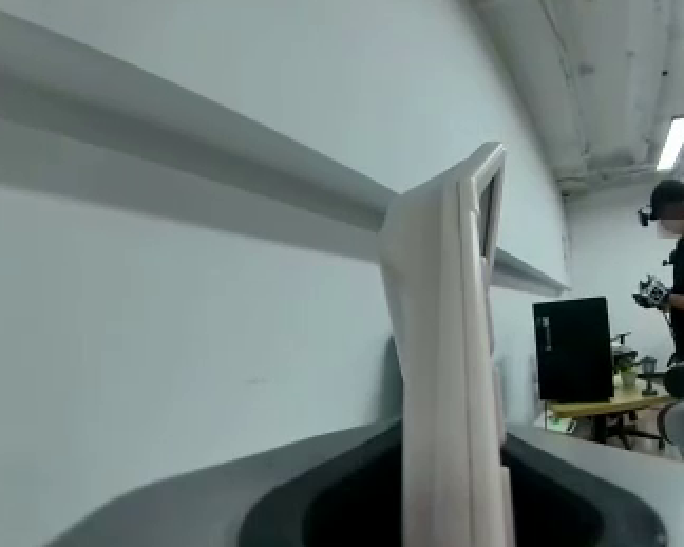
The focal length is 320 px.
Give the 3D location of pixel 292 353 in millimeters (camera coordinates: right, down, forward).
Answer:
(-114, 178, 728)

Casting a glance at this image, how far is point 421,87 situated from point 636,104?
10.943ft

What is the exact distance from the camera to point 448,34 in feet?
3.914

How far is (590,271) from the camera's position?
389.8cm

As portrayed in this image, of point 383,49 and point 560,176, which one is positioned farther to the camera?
point 560,176

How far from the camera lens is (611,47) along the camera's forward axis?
5.549ft

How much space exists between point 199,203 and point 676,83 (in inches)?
162.57

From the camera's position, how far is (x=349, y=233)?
898mm

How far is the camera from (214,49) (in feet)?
1.464

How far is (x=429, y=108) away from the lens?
3.166 feet

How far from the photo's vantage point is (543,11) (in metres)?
1.495

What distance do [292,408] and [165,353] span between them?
0.296m

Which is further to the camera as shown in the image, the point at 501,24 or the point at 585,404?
the point at 501,24

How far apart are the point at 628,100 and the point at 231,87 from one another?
12.774 ft

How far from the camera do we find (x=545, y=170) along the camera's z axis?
3041 mm

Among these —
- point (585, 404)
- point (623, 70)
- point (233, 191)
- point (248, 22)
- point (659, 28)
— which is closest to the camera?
point (248, 22)

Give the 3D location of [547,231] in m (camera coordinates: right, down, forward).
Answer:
(2.036, -0.427, 2.716)
